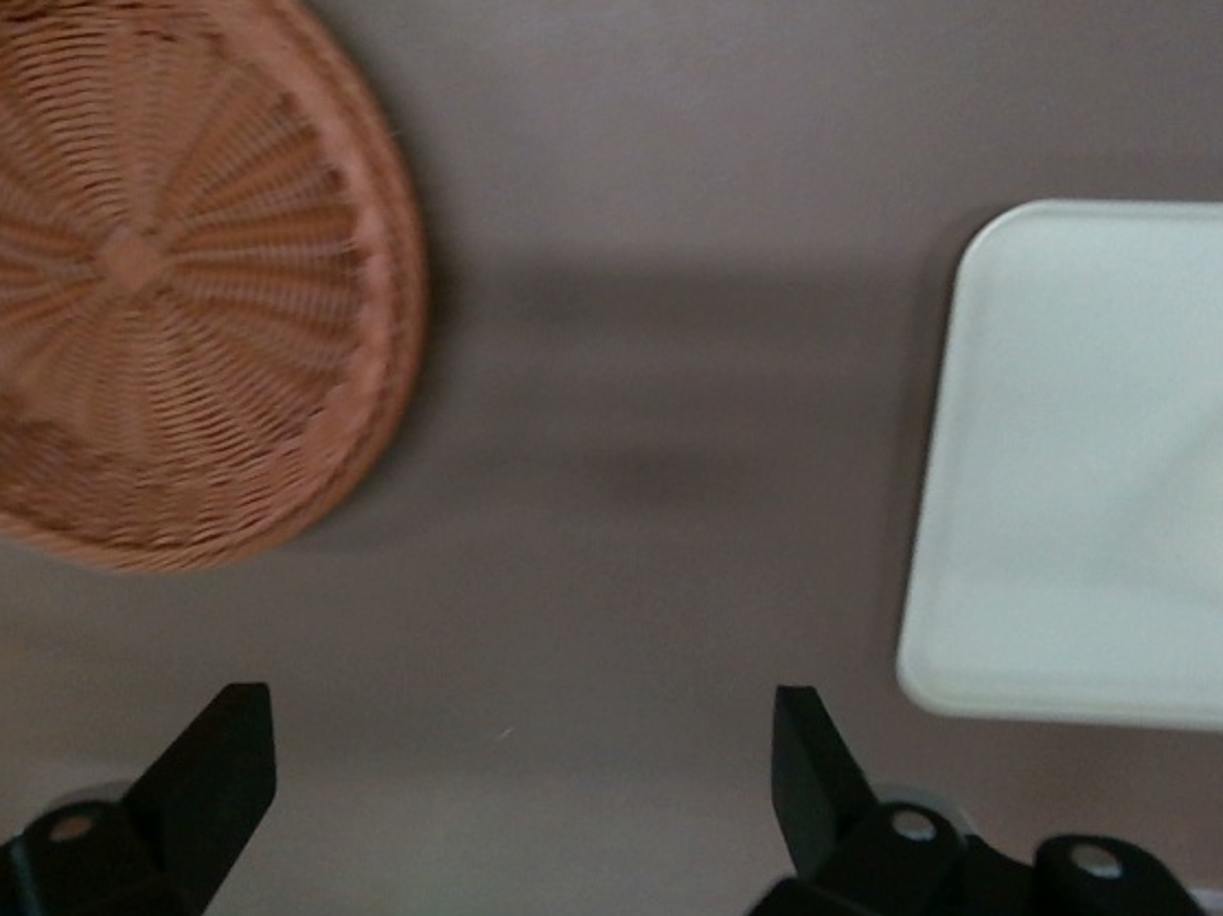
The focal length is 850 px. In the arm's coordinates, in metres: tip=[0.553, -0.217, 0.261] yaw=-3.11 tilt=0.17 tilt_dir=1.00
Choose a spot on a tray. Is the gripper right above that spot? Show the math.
Tray: pixel (1081, 481)
Where the gripper would land: (616, 369)
Gap right in the image ≈ 0.228 m
Gap up in the image ≈ -0.053 m
Image right, in the arm's axes = (cos(yaw), sin(yaw)) = (cos(-3.11), sin(-3.11)) = (-1.000, -0.032)
Image up, in the arm's axes = (-sin(yaw), cos(yaw)) = (0.032, -1.000)
Move = gap right · image right + gap up · image up = 0.228 · (-1.000, -0.032) + (-0.053) · (0.032, -1.000) = (-0.230, 0.046) m
Goal = tip + move = (0.553, -0.217) + (-0.230, 0.046) = (0.323, -0.171) m
Distance to move = √((-0.230)² + 0.046²) = 0.235 m
Lined up (within 0.02 m)? 0.235 ≥ 0.02, so no
